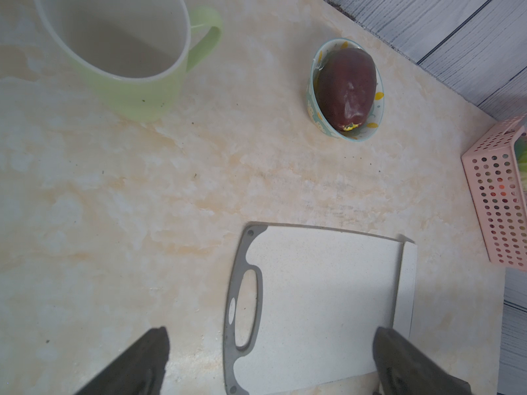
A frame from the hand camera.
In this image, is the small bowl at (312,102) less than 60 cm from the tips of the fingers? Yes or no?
Yes

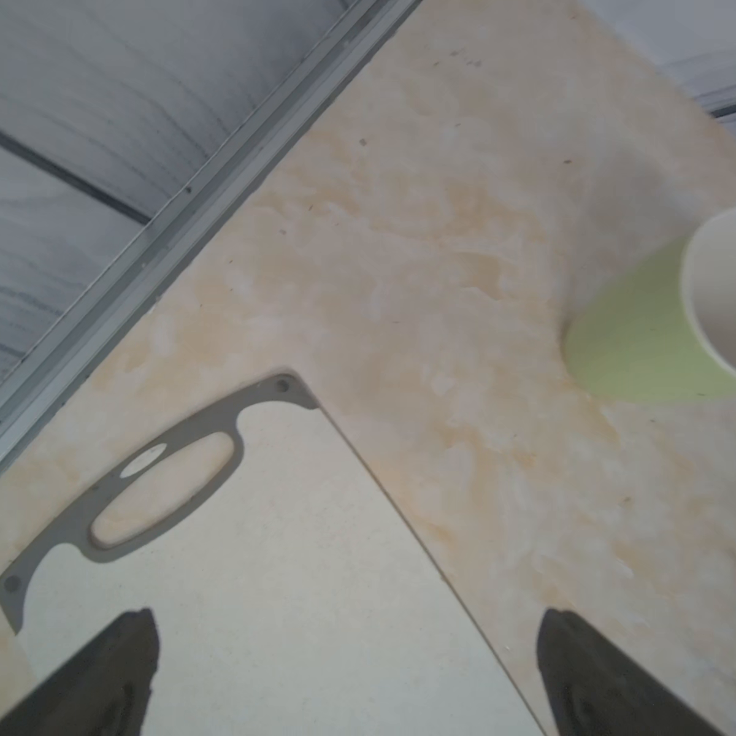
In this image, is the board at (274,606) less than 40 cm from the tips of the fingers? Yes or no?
Yes

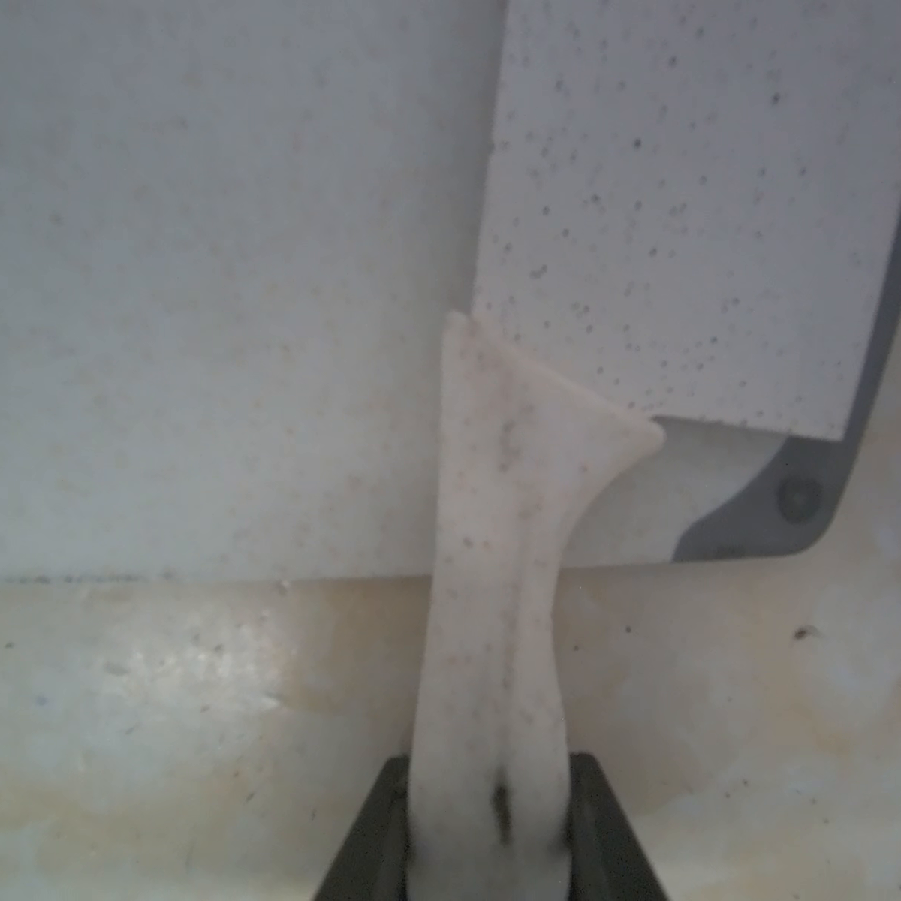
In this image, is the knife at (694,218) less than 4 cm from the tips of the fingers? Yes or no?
No

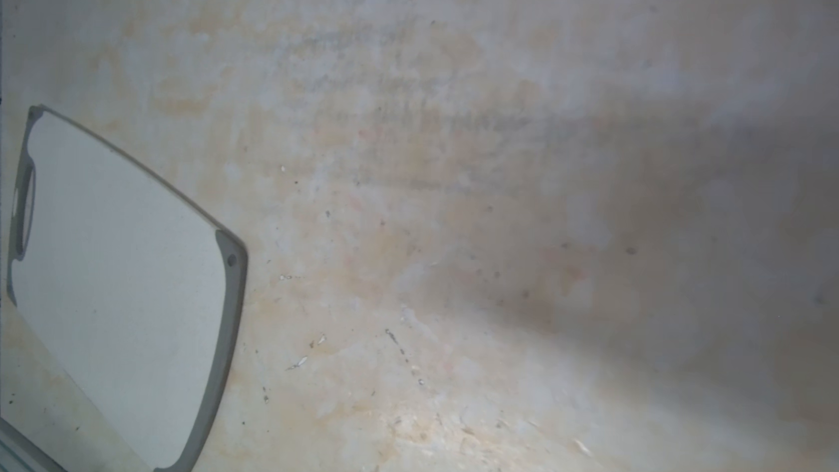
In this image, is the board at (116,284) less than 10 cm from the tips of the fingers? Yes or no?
No

